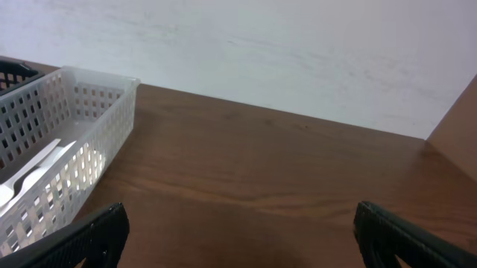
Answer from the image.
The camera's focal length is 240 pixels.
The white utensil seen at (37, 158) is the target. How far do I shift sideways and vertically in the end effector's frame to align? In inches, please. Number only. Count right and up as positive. -10.5, -3.7
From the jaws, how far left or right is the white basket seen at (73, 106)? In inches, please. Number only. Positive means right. -10.8
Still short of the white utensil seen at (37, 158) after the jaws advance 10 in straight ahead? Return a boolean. false
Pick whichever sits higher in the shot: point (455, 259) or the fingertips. the fingertips
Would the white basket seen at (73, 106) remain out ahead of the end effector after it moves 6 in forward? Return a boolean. true
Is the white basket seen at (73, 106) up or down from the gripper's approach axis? down
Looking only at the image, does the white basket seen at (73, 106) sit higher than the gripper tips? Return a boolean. true
